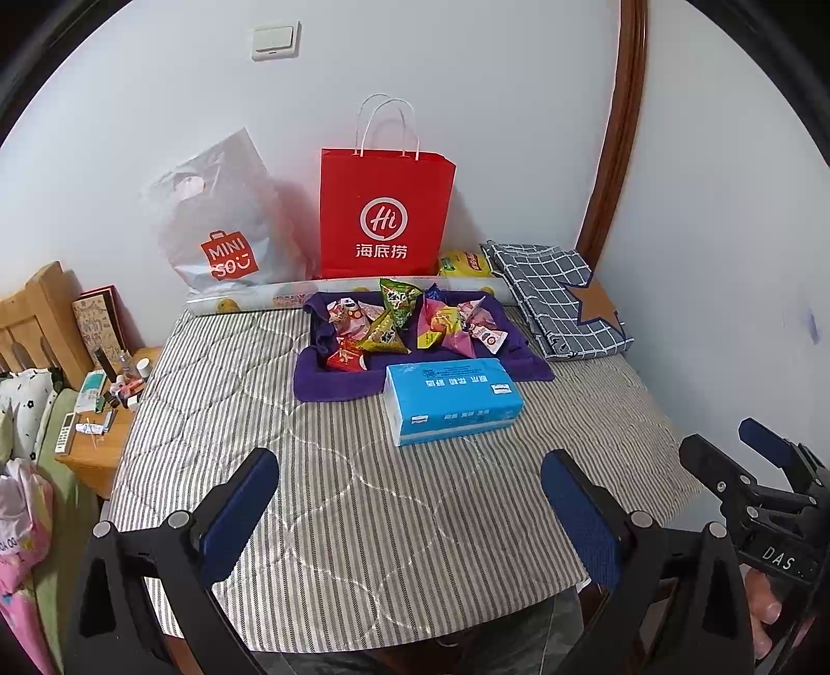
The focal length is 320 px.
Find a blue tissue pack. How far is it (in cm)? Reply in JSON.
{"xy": [452, 403], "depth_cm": 35.3}
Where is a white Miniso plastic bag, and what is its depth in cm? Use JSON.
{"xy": [223, 229], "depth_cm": 42.9}
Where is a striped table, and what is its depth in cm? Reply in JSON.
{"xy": [363, 520], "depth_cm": 29.4}
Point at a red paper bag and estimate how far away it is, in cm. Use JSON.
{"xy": [387, 213], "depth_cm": 52.5}
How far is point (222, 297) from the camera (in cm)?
49.2
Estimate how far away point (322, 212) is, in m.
0.500
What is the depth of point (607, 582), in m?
0.054
